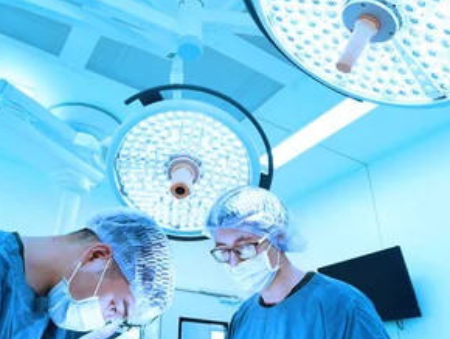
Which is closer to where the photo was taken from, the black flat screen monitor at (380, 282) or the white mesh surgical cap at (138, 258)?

The white mesh surgical cap

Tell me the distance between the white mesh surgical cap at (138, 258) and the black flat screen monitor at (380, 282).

1.57 m

